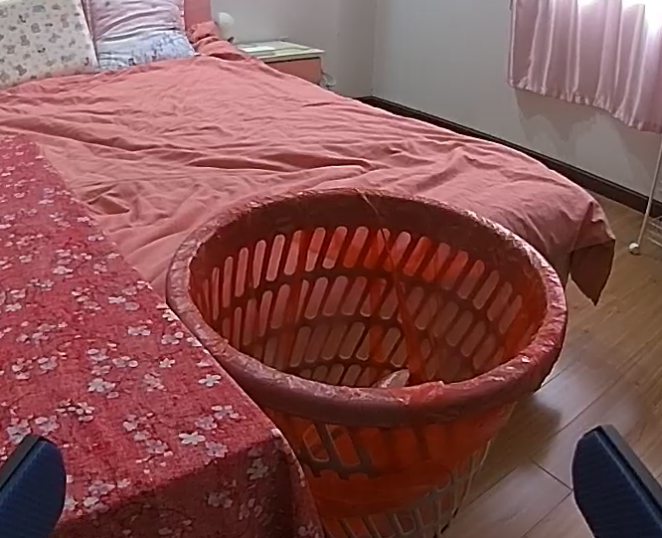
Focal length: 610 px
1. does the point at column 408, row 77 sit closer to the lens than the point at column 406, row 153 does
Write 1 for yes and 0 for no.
0
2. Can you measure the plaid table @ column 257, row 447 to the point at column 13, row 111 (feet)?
No plaid table visible.
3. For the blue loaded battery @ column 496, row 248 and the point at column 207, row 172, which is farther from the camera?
Blue loaded battery not found.
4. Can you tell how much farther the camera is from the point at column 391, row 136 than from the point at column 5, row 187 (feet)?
3.2ft.
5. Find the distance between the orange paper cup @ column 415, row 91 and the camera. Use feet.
No orange paper cup in view.
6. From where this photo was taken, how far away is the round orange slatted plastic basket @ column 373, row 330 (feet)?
1.9ft.
